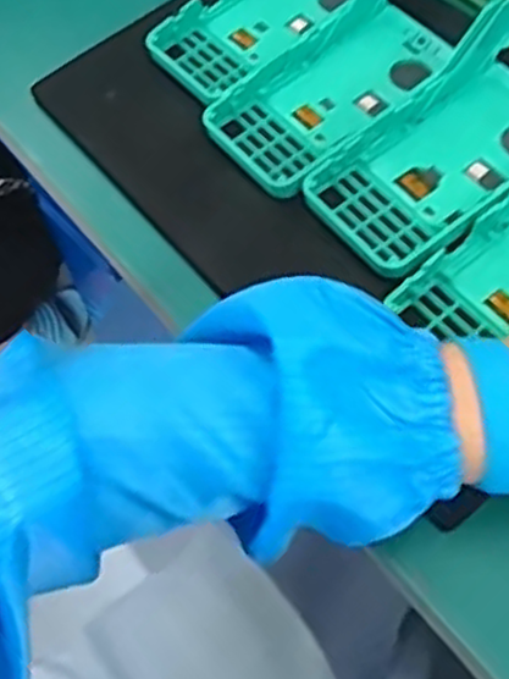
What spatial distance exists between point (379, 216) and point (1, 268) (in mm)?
604

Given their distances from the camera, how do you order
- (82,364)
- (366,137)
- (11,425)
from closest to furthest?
1. (11,425)
2. (82,364)
3. (366,137)

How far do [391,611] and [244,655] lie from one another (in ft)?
0.488

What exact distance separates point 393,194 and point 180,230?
0.129 metres

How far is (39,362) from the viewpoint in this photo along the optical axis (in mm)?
374

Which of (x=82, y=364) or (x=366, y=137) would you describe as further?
(x=366, y=137)

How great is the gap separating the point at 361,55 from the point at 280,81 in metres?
0.056

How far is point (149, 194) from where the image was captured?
0.517 m

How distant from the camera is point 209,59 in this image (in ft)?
1.713

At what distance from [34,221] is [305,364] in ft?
2.205

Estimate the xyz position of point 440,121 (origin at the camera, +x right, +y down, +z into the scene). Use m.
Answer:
(0.107, -0.128, 0.492)

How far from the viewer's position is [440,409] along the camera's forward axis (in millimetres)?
342

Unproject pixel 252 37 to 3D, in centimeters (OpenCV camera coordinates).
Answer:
(-0.1, -19.7, 52.8)

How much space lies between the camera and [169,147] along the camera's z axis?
50.1 cm

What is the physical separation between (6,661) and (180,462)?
0.345ft

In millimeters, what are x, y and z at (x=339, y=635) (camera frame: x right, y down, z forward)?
(53, 192, 628)

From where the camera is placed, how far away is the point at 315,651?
0.582 meters

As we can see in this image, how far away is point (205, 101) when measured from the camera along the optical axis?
0.487 meters

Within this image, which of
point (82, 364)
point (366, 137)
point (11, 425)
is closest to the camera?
point (11, 425)

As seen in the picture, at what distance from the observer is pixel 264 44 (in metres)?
0.521

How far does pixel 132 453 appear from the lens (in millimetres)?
346
